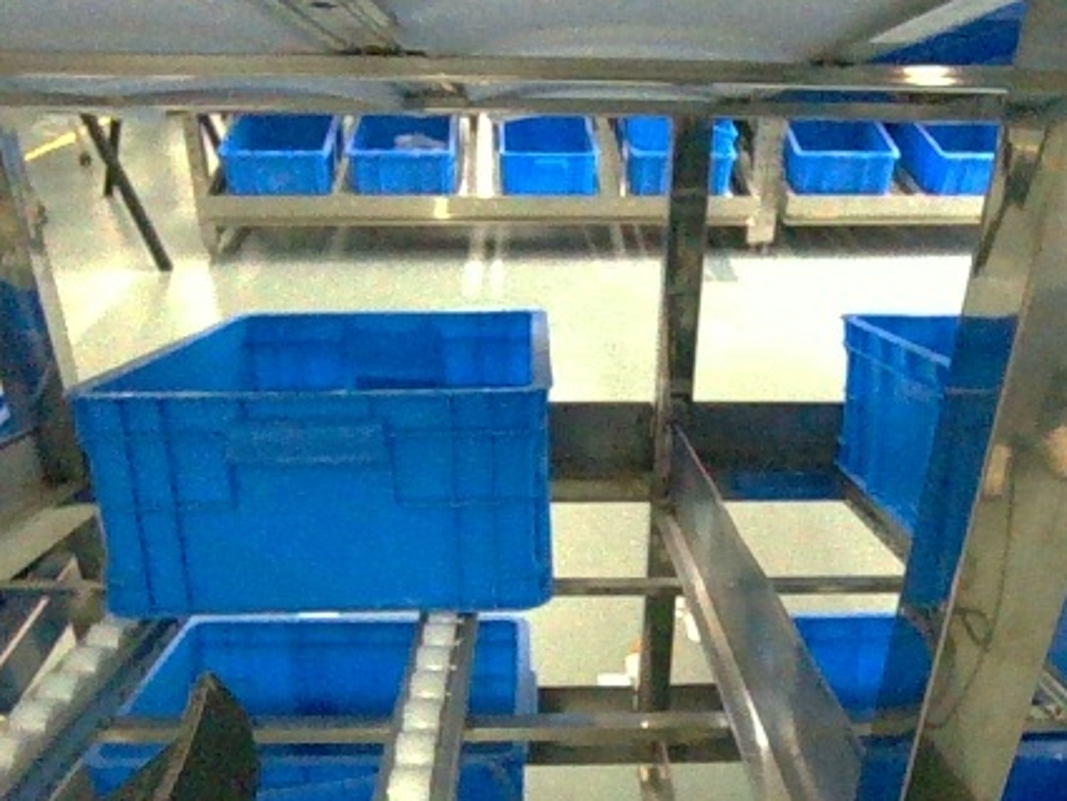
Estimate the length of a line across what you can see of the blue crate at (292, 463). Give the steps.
True span ≈ 30.0 cm
Edges: (95, 468), (549, 458)
Apparent span = √((549 - 95)² + (468 - 458)²) = 454 px
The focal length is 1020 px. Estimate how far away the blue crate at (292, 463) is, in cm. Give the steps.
Depth = focal length × true span / apparent span = 1020 × 30.0 / 454 = 67.4 cm
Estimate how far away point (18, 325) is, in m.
0.972
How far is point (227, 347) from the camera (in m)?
0.980
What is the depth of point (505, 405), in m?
0.671
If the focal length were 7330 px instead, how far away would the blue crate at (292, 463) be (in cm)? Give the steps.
Depth = focal length × true span / apparent span = 7330 × 30.0 / 454 = 484.4 cm
